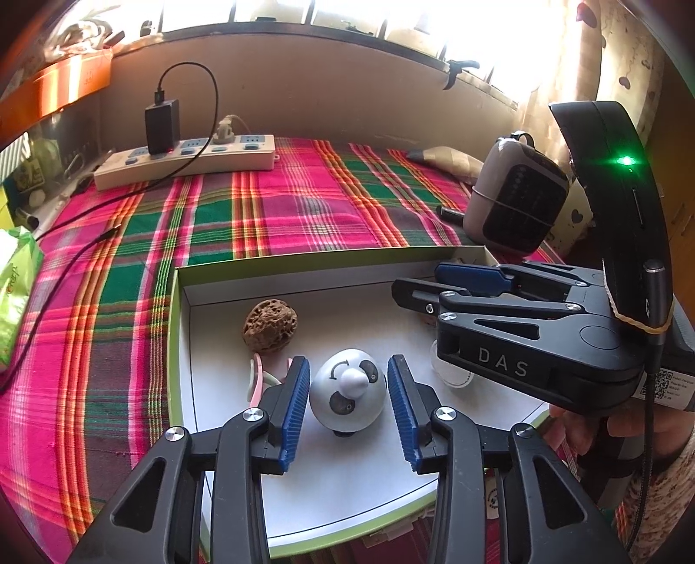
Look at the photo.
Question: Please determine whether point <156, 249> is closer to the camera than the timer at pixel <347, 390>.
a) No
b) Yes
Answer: a)

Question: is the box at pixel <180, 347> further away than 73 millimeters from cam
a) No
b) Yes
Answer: b)

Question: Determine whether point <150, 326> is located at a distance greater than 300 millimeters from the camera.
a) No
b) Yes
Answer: a)

